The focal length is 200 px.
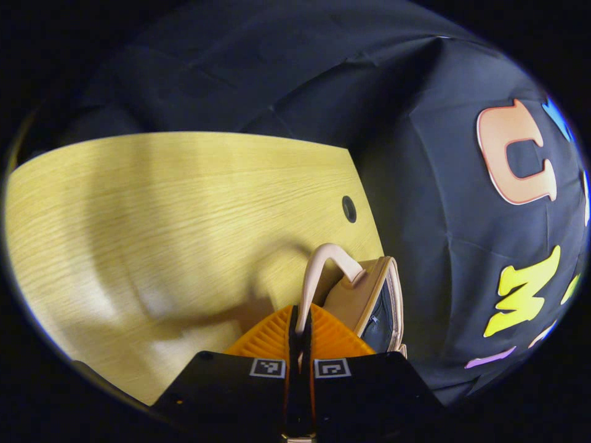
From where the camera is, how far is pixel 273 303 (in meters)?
0.16

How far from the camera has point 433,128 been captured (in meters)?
0.29

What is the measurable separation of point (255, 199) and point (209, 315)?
114mm

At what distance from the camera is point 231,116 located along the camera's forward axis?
43.7cm

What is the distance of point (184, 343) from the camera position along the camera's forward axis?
87mm

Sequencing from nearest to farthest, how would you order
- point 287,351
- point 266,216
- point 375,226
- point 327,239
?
point 287,351 → point 266,216 → point 327,239 → point 375,226

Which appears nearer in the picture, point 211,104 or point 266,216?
point 266,216

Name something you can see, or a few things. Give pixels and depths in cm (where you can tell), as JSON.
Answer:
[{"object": "suitcase", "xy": [365, 295]}, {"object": "table", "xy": [159, 215], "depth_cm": 10.0}]

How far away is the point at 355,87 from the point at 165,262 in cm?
50.1

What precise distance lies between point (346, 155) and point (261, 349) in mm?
418

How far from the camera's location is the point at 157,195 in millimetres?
101

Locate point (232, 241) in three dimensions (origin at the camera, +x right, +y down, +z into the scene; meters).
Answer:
(-0.048, 0.017, 0.141)

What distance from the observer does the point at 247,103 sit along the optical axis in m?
0.41

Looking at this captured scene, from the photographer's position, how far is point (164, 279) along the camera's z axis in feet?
0.31

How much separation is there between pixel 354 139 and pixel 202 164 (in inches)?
15.41

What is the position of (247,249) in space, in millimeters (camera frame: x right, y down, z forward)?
(-38, 25, 151)

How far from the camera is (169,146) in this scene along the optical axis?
0.11 metres

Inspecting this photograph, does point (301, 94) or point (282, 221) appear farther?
point (301, 94)
